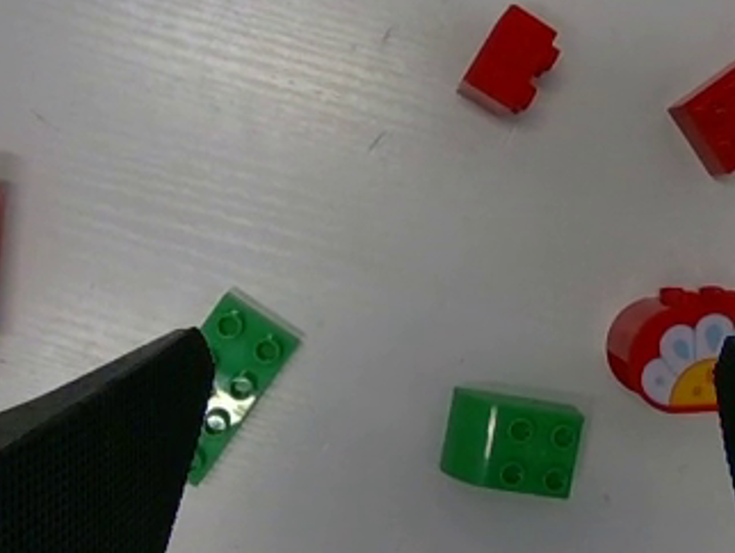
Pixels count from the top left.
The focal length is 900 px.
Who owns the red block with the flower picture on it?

The photo can't tell me who owns it.

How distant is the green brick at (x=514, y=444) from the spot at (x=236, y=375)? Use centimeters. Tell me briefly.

10.3 cm

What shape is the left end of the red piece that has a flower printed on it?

Rounded

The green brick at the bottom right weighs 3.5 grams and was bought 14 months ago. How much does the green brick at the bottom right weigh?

3.5 grams

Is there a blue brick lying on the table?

No, I don't see any blue bricks on the table.

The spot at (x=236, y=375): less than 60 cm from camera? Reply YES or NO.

YES.

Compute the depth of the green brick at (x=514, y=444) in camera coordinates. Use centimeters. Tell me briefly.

I'd estimate 32.2 cm.

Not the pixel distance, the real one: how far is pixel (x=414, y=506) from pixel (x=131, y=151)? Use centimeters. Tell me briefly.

Around 16.7 cm, point to point.

